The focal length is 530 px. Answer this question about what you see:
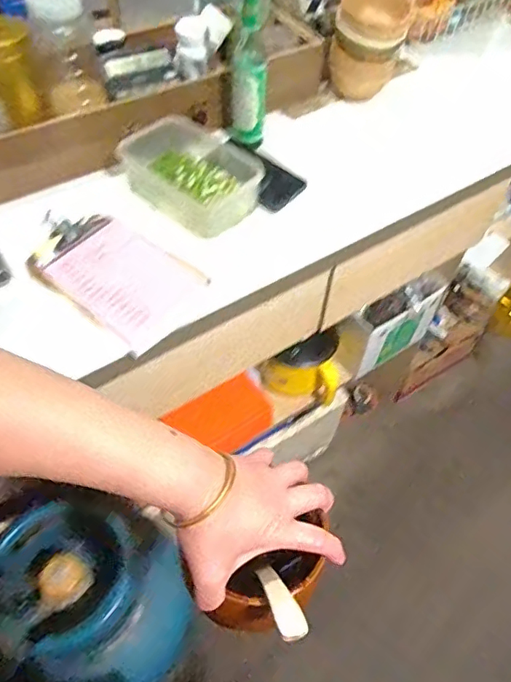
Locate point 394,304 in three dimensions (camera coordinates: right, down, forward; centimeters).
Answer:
(29.9, -7.7, 113.3)

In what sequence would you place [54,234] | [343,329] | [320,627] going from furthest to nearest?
[320,627], [343,329], [54,234]

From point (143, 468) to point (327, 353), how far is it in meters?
0.855

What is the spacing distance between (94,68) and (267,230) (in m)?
0.364

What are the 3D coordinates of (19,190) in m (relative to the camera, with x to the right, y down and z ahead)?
(-0.329, -0.209, 0.758)

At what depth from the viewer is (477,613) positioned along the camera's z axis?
1328mm

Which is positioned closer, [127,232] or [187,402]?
[127,232]

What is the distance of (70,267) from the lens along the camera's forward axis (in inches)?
26.83

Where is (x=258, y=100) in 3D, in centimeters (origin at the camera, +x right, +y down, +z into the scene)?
(0.5, -35.5, 79.9)

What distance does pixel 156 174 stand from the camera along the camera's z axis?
2.608 feet

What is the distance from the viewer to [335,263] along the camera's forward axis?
0.775 m

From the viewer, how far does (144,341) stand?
62.0 centimetres

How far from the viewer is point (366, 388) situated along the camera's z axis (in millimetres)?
1517

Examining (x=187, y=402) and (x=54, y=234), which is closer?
(x=54, y=234)

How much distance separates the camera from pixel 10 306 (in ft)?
2.219

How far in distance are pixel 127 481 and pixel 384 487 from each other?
1259mm

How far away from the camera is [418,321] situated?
1204mm

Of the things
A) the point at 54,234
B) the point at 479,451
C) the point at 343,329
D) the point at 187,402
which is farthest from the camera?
the point at 479,451

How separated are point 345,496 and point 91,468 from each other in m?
1.264

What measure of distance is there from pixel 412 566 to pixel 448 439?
15.02 inches

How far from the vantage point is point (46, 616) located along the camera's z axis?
706 mm

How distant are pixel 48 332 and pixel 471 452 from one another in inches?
49.89

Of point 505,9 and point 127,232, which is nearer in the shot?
point 127,232
